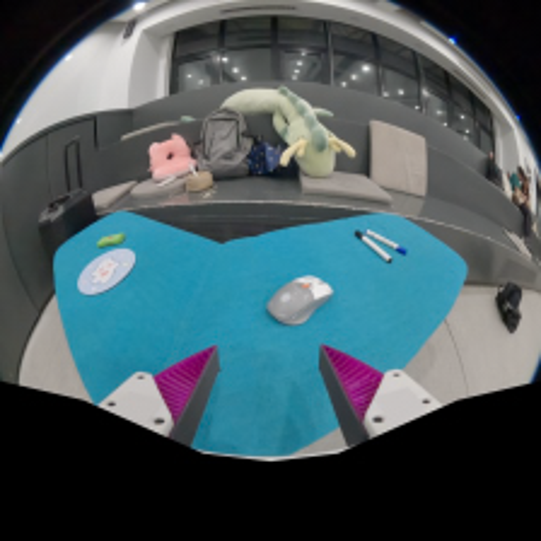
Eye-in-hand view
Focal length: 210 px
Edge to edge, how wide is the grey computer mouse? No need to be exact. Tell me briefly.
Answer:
Looks like 62mm.
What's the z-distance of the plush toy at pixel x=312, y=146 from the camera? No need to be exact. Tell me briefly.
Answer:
Estimated at 884mm.
